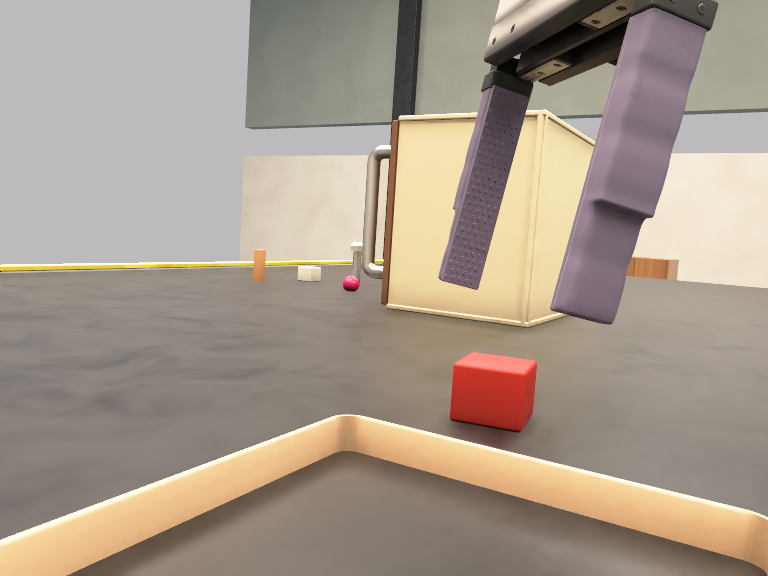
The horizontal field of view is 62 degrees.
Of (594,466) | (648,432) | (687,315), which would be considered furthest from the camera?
(687,315)

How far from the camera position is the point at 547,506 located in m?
0.223

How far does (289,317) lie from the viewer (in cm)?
63.5

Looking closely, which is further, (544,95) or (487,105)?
(544,95)

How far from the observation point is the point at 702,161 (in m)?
3.485

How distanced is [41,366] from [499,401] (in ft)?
0.873

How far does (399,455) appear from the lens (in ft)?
0.837

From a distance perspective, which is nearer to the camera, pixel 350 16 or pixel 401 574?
pixel 401 574

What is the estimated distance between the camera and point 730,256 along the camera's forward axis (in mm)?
3436

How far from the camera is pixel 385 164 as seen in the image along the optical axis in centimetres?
452.1

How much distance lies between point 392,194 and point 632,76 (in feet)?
1.636

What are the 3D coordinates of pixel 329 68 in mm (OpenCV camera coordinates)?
(-405, -1631, 4732)

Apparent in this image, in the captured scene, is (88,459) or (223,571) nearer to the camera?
(223,571)

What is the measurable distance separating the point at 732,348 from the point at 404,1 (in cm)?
419.8

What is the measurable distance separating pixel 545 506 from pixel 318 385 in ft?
0.582

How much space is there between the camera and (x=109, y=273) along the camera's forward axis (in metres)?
0.970

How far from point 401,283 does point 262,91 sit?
472.3 cm

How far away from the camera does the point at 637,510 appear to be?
209 millimetres

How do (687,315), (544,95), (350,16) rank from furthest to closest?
(350,16)
(544,95)
(687,315)

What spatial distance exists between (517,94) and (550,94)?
379.3cm

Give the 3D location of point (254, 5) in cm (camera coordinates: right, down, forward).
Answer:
(-103.3, -225.3, 507.8)

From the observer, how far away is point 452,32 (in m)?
4.211

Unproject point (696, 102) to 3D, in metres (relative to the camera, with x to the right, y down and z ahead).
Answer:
(1.711, -1.016, 3.487)
